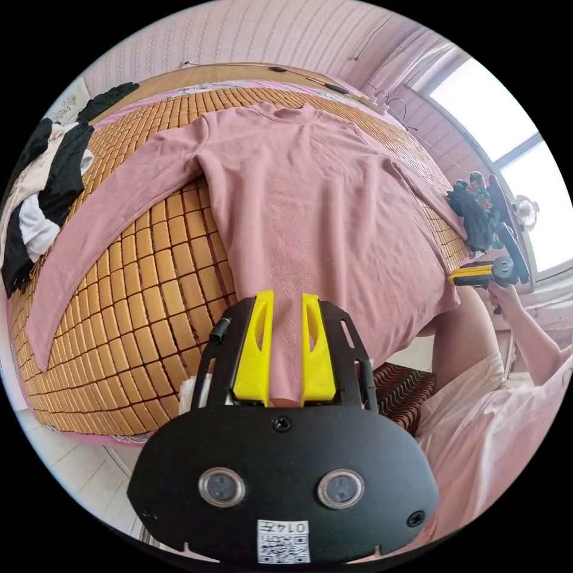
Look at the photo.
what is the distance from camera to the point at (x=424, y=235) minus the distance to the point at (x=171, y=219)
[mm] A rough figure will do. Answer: 126
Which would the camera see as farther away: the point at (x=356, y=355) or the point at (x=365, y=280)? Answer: point at (x=365, y=280)
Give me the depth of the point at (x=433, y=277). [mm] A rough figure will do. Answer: 273
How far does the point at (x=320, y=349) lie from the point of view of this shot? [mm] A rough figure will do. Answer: 79
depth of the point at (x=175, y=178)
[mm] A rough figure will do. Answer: 160
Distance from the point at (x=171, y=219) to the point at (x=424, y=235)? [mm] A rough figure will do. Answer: 459
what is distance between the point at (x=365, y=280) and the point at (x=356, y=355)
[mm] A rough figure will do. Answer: 167
